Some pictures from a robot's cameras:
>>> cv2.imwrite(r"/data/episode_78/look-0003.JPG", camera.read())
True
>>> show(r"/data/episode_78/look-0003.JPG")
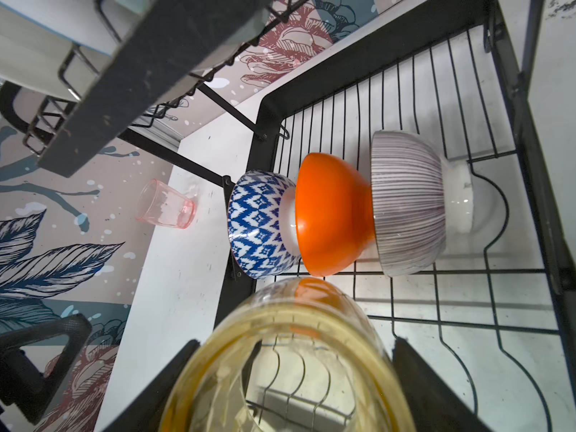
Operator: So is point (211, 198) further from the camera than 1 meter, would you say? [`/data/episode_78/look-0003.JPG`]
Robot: No.
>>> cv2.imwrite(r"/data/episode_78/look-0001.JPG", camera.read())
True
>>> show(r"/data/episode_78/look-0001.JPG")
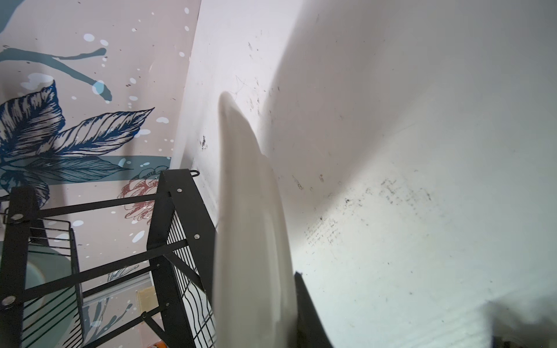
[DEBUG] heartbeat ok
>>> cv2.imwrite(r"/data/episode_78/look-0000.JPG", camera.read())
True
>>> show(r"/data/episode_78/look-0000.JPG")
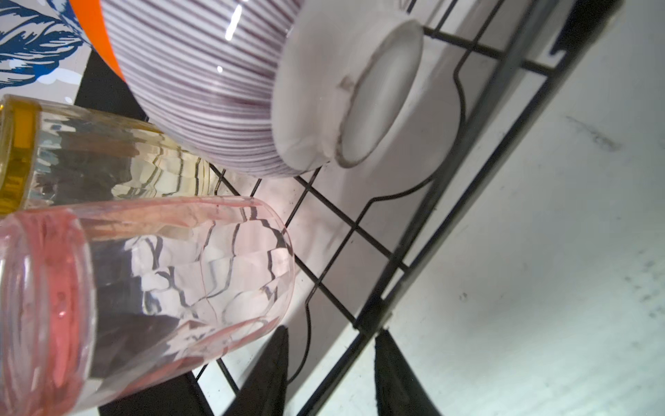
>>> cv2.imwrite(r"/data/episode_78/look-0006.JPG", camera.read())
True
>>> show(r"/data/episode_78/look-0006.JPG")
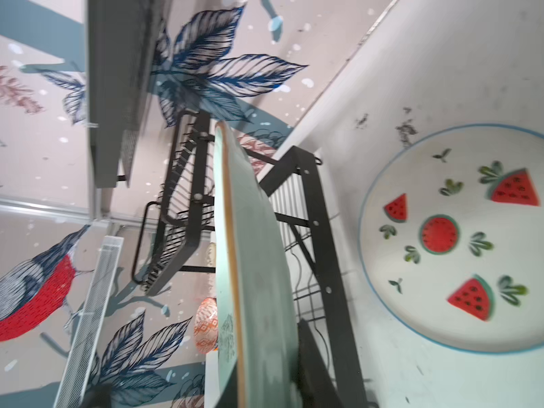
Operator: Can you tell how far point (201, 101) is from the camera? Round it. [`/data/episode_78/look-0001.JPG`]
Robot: 0.39 meters.
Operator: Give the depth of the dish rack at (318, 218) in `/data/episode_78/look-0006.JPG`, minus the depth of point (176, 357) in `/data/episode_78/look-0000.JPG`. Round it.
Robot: 0.27 meters.
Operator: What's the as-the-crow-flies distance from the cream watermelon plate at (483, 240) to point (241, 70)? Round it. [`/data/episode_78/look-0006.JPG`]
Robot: 0.50 meters.
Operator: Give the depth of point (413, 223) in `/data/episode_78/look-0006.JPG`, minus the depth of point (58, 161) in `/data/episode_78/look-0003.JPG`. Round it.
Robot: 0.11 meters.
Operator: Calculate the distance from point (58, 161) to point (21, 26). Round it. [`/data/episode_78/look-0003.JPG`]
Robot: 0.07 meters.
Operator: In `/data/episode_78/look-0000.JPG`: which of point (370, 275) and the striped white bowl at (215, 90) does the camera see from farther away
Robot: Point (370, 275).
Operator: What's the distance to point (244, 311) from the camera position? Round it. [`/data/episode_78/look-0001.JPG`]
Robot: 0.07 meters.
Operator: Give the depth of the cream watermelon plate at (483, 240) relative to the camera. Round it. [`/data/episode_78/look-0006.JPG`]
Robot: 0.21 meters.
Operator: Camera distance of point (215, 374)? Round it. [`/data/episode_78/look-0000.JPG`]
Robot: 0.19 meters.
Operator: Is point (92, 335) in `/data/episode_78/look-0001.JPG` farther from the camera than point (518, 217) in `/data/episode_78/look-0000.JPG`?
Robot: Yes.
